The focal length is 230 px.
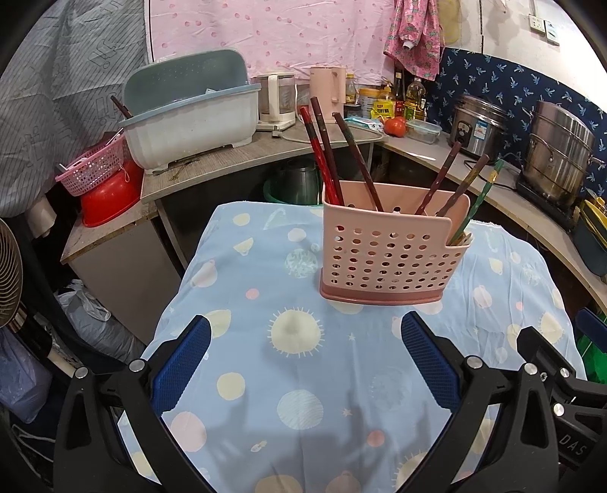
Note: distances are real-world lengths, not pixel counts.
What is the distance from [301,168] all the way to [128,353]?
0.992 metres

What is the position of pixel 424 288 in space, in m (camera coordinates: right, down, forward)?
(0.165, 0.057, 0.286)

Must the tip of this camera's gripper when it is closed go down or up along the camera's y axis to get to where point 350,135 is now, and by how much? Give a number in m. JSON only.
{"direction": "up", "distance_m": 0.152}

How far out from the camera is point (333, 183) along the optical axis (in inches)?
10.27

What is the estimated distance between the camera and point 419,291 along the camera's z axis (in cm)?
29.0

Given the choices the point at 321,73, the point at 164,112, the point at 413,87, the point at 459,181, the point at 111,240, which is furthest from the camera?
the point at 413,87

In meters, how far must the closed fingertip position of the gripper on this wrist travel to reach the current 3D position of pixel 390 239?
0.144

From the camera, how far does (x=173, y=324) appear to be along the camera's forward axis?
0.274 metres

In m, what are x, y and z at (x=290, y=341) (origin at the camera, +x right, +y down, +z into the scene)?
(-0.017, 0.115, 0.266)

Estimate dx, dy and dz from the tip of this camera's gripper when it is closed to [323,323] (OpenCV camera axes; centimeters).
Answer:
(2.5, 6.3, 15.5)

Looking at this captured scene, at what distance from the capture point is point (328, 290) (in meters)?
0.313

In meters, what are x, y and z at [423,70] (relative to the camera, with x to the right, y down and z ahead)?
(0.643, -0.952, 0.869)

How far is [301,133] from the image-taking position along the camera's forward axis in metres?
0.723

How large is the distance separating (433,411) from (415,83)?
1211 mm

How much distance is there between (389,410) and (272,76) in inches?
34.24

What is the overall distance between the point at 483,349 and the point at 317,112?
1.209ft

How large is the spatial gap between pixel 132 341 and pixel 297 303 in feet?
2.755

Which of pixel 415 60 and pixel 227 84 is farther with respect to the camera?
pixel 415 60

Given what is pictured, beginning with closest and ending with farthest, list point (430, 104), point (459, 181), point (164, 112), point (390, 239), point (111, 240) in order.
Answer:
point (390, 239)
point (164, 112)
point (111, 240)
point (459, 181)
point (430, 104)

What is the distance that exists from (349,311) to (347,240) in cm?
10.7

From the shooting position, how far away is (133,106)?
47.1 cm

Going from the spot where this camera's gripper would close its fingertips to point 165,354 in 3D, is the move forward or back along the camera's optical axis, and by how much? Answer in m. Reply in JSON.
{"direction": "back", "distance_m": 0.062}

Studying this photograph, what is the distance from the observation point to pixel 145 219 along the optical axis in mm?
520

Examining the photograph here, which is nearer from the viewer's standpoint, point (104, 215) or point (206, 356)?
point (206, 356)

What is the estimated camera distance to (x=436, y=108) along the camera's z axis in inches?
40.29

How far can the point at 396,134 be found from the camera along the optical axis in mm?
829
